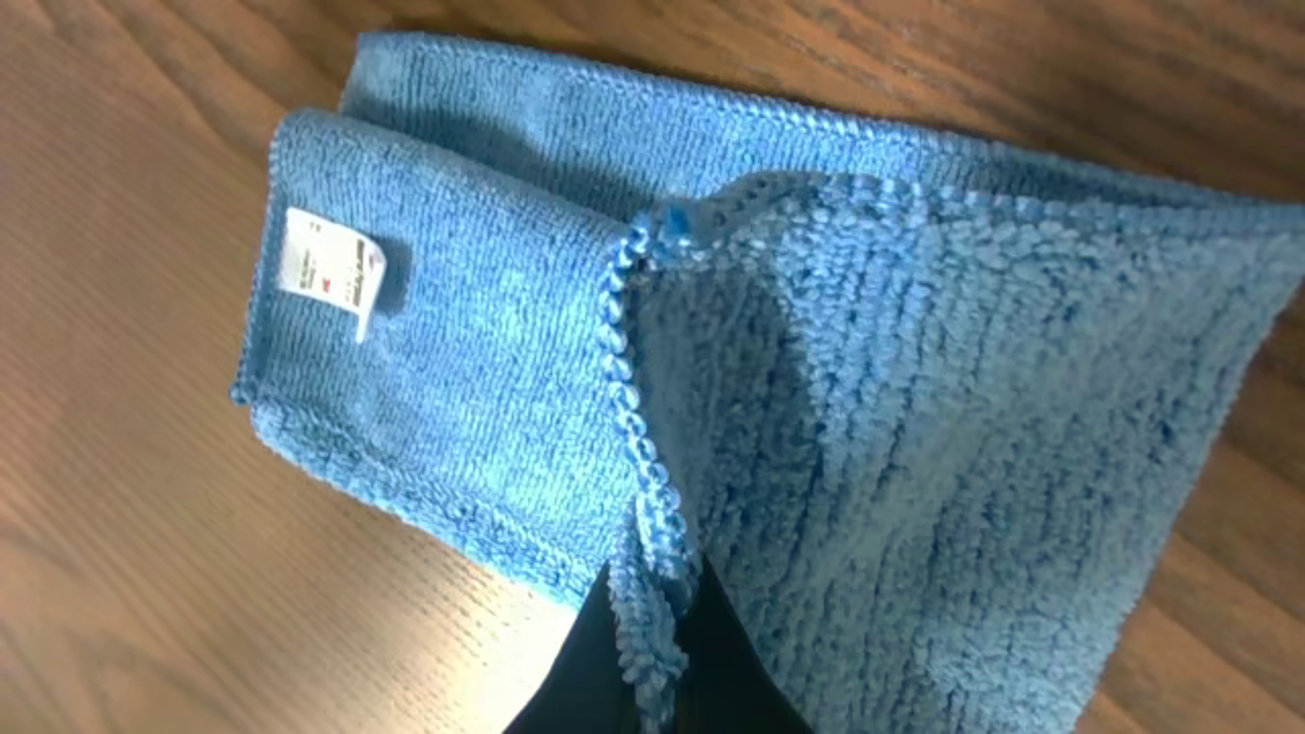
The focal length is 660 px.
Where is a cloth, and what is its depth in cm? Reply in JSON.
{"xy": [826, 347], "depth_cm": 11.7}
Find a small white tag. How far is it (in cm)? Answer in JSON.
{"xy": [333, 261], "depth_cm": 15.7}
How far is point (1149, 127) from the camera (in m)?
0.11
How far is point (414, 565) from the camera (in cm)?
18.9
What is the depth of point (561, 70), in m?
0.14
